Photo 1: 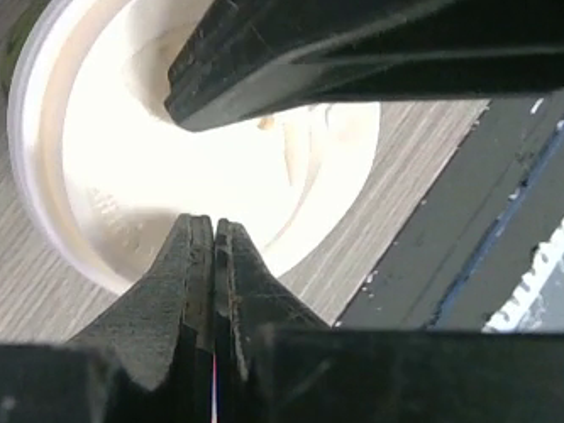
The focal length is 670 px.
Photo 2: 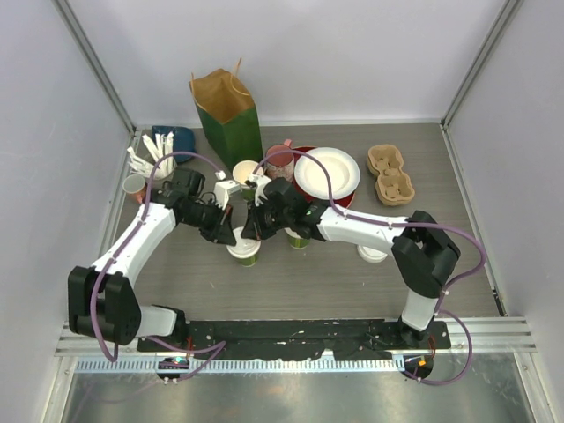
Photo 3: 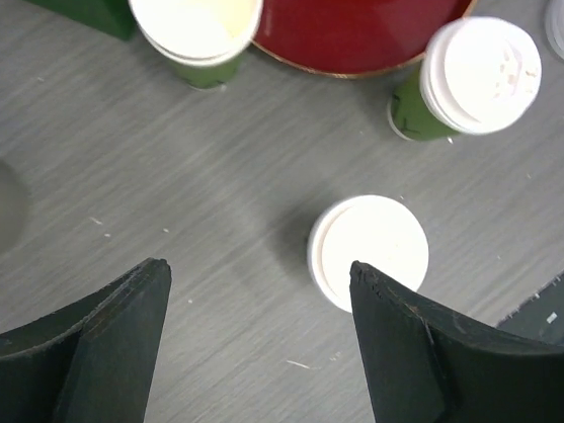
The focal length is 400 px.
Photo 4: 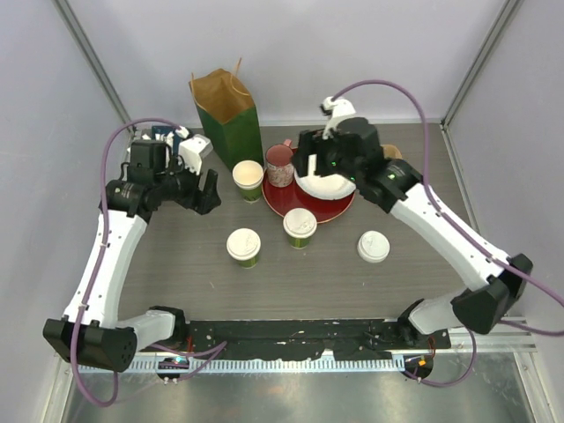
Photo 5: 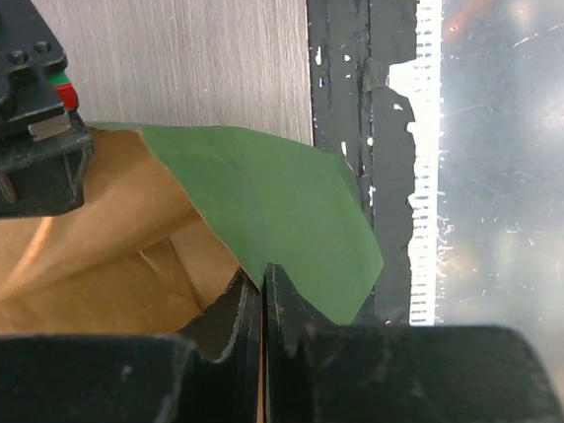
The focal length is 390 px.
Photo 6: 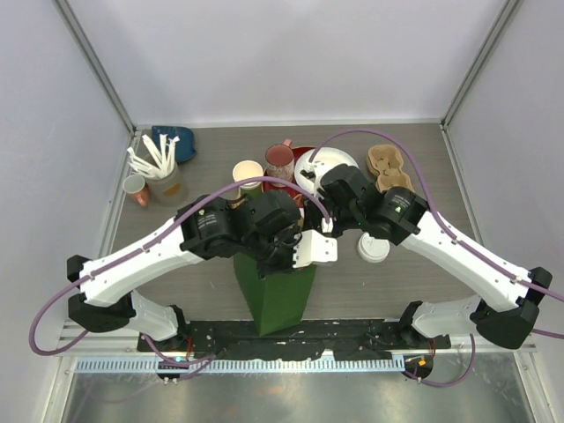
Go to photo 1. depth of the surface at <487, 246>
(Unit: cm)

From the lens, the surface at <487, 246> is about 39.3 cm away.

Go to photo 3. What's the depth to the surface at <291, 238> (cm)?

Relative to the camera, the surface at <291, 238> sits at a depth of 40.0 cm.

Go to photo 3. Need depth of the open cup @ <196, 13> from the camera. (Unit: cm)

The depth of the open cup @ <196, 13> is 26.6 cm.

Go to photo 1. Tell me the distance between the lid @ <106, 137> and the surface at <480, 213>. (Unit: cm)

The vector from the lid @ <106, 137> to the surface at <480, 213> has a length of 29.3 cm.

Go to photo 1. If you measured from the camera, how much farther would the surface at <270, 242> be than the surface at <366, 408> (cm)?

From the viewpoint, the surface at <270, 242> is farther than the surface at <366, 408> by approximately 12.8 cm.

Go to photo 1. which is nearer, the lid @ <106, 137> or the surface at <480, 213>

Comparing how far the lid @ <106, 137> and the surface at <480, 213> are from the camera, the nearer is the lid @ <106, 137>.

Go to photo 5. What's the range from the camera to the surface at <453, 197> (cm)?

Along the camera's viewing axis, the surface at <453, 197> is 41.6 cm out.

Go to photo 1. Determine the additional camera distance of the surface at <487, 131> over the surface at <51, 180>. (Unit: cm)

The depth of the surface at <487, 131> exceeds that of the surface at <51, 180> by 23.8 cm.

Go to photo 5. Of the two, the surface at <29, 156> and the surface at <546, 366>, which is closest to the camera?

Measured from the camera, the closer of the surface at <29, 156> and the surface at <546, 366> is the surface at <29, 156>.

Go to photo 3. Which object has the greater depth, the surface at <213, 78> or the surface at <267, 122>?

Between the surface at <213, 78> and the surface at <267, 122>, the more distant from the lens is the surface at <267, 122>.

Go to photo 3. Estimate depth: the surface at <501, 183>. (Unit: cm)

The surface at <501, 183> appears at a camera distance of 43.1 cm.

